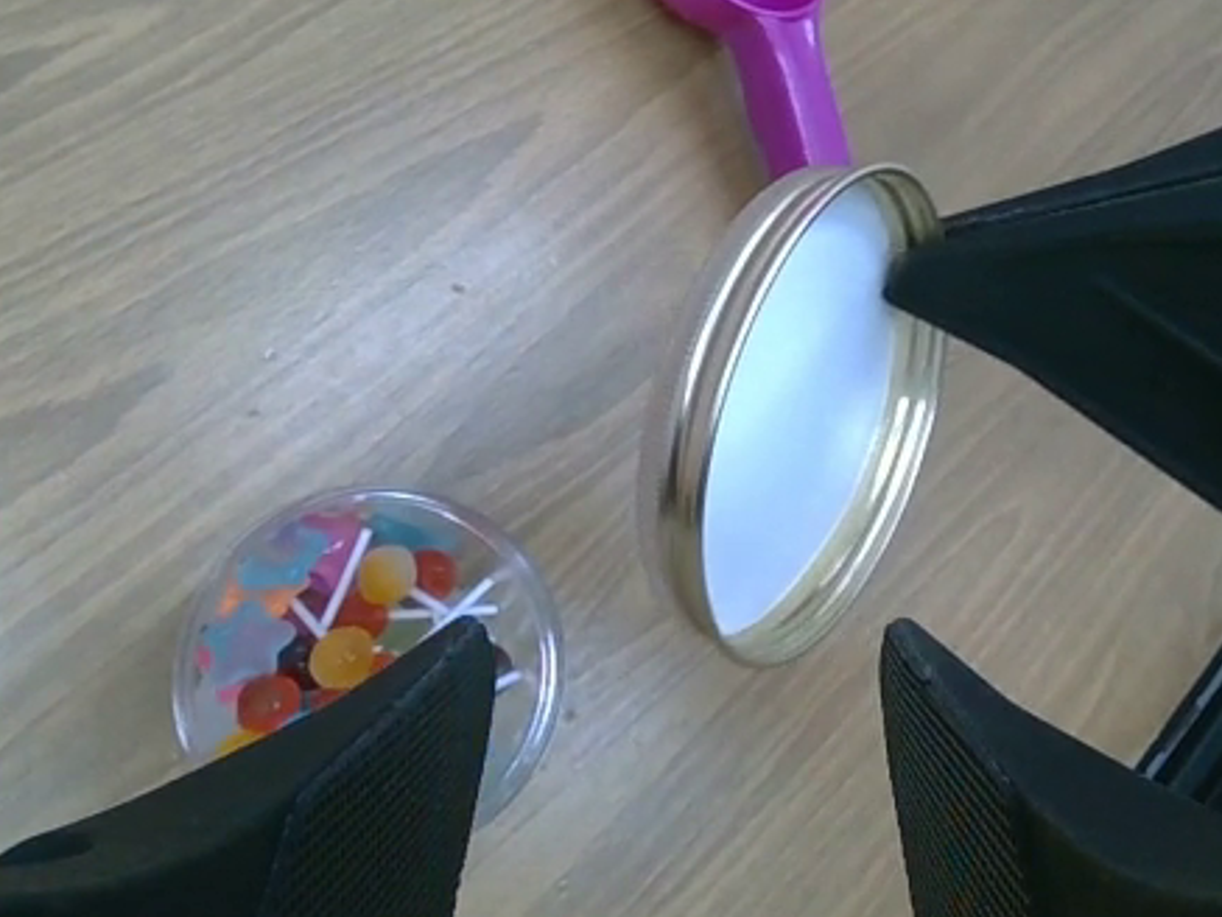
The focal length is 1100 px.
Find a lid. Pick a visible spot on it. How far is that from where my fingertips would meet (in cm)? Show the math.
Where the fingertips would meet: at (679, 640), depth: about 14.9 cm
Lid: at (795, 398), depth: about 18.4 cm
Ahead = object depth - fingertip depth = 18.4 - 14.9 = 3.5 cm
Right of the fingertips: about 1.8 cm
Down from the fingertips: about -3.6 cm
Total distance = sqrt(ahead^2 + right^2 + down^2) = sqrt(3.5^2 + 1.8^2 + (-3.6)^2) = 5.3 cm
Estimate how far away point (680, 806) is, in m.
0.334
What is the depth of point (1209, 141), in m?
0.180
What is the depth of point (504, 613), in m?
0.285
